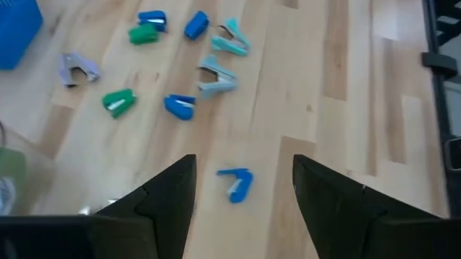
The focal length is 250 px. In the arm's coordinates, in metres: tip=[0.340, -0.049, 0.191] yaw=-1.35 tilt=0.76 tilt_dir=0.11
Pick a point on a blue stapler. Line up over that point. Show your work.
Blue stapler: at (236, 184)
Spot straight below the gripper: (213, 206)
Error right in the image ≈ 0.025 m
Error up in the image ≈ 0.024 m
Image right, in the arm's axes = (cos(yaw), sin(yaw)) = (cos(-1.35), sin(-1.35)) = (0.219, -0.976)
Image up, in the arm's axes = (-sin(yaw), cos(yaw)) = (0.976, 0.219)
Move = error right · image right + error up · image up = 0.025 · (0.219, -0.976) + 0.024 · (0.976, 0.219) = (0.029, -0.019) m
Goal = tip + move = (0.340, -0.049) + (0.029, -0.019) = (0.369, -0.068) m
Distance to move = √(0.029² + (-0.019)²) = 0.035 m
Lined up before the move (within 0.02 m)? 0.035 ≥ 0.02, so no
